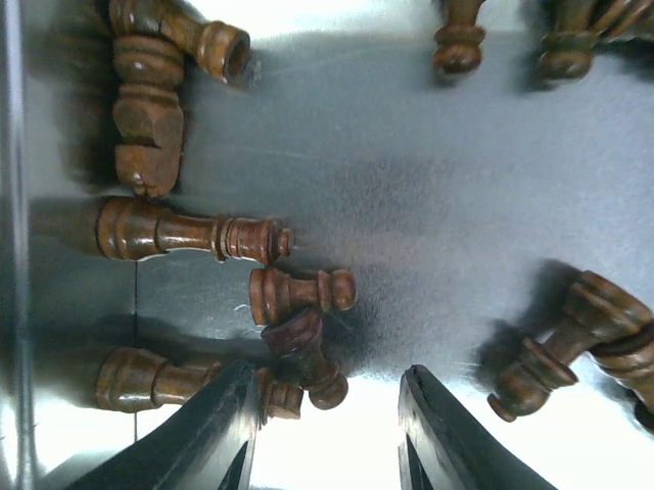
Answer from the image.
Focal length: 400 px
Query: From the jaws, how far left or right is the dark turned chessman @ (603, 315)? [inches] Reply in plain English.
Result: Roughly 2.5 in right for the dark turned chessman @ (603, 315).
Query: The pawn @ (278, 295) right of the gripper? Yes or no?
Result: No
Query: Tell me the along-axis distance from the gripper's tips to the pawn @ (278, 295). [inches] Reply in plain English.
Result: I'd say 0.6 in.
